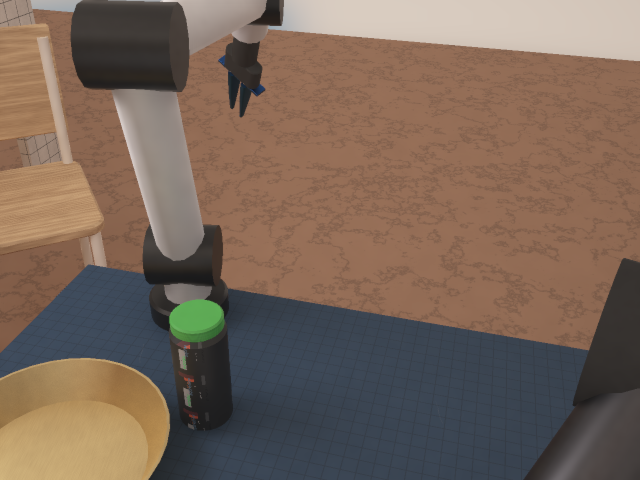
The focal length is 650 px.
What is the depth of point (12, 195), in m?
1.718
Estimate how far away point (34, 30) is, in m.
1.688
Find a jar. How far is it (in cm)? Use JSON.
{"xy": [201, 364], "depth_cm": 66.9}
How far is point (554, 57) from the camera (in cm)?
449.1
